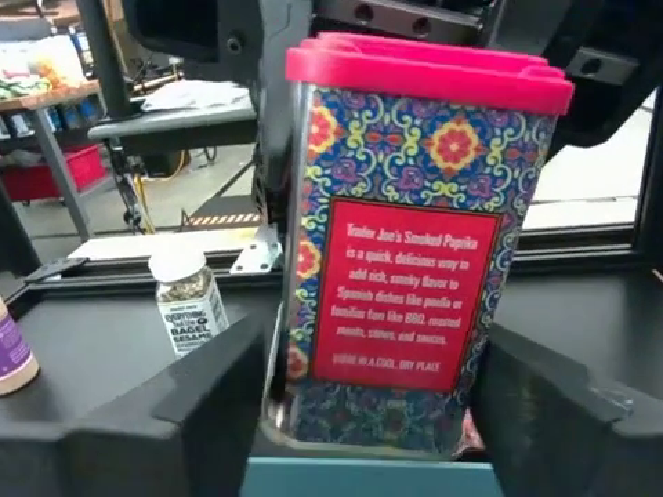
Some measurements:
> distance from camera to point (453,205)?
Along the camera's viewing axis, point (453,205) is 7.8 cm out.
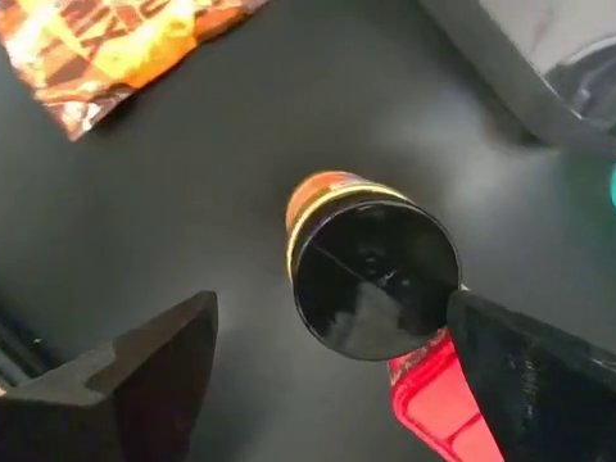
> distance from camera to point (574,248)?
Along the camera's viewing axis, point (574,248) is 21.3 cm out.
